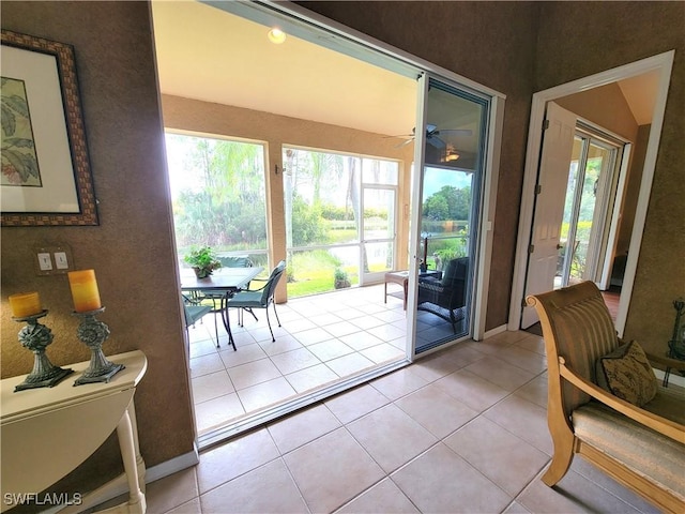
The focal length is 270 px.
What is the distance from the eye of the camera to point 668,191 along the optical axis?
6.57 ft

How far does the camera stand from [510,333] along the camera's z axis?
301cm

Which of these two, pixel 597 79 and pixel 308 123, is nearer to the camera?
pixel 597 79

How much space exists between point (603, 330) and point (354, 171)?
4.04 metres

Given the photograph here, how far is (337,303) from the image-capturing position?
163 inches

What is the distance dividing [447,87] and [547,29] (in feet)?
4.55

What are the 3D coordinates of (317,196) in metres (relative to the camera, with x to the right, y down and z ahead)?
(-0.42, -1.02, 4.48)

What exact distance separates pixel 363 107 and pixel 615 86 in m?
3.55

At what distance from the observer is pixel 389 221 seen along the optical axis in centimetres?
539

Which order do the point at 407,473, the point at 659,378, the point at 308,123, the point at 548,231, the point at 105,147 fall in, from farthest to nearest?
1. the point at 308,123
2. the point at 548,231
3. the point at 659,378
4. the point at 407,473
5. the point at 105,147

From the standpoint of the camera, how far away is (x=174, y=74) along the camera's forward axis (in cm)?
261

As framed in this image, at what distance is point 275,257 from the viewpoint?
4.04m

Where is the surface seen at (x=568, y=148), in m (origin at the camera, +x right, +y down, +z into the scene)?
(2.53, -1.21, 2.97)

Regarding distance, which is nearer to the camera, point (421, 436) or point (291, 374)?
point (421, 436)

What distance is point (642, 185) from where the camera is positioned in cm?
212

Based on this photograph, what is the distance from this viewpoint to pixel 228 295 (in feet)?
8.60

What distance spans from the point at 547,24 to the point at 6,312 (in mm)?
4336

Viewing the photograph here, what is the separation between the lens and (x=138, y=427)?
1.32 m

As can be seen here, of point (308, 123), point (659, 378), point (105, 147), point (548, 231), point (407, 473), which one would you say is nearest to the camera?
point (105, 147)

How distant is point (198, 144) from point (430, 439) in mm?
3916

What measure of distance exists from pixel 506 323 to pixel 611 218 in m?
3.39

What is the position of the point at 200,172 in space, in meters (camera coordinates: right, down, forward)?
(-1.85, -1.10, 3.48)

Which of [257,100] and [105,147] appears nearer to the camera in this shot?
[105,147]
